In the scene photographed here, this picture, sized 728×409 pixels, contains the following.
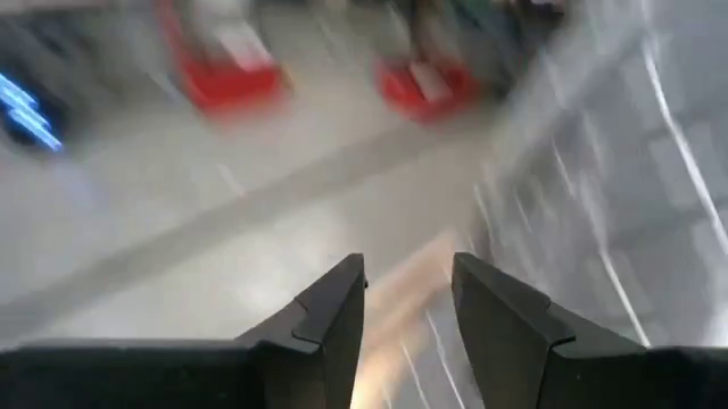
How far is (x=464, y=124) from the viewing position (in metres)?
2.44

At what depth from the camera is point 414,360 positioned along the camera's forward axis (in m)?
0.45

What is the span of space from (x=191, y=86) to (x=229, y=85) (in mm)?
260

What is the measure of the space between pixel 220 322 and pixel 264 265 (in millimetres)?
285

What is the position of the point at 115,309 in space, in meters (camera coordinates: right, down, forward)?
(-0.919, 0.370, 1.328)

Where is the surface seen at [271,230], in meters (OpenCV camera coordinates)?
(-0.435, 0.099, 1.664)

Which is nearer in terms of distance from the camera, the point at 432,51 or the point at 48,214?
the point at 48,214

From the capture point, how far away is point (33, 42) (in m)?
2.33

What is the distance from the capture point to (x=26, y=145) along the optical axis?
2130 millimetres

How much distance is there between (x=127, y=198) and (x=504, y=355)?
7.001 ft

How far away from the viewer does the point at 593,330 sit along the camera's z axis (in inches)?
2.41

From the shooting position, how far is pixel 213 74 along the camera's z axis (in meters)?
2.71

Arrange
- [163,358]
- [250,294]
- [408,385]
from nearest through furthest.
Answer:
[163,358] → [408,385] → [250,294]

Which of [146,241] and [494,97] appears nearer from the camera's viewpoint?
[146,241]

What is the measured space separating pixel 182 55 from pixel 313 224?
1.93m

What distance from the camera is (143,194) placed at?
72.70 inches

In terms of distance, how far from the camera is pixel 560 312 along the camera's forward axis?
67 mm

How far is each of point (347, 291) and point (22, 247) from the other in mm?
2097

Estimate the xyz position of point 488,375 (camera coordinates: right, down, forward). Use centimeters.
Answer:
(2.7, 3.7, 8.1)

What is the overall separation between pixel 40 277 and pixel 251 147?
1.17 metres

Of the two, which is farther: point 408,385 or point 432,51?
point 432,51

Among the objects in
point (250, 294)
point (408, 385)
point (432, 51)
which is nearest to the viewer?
point (408, 385)

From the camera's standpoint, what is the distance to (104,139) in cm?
223.9
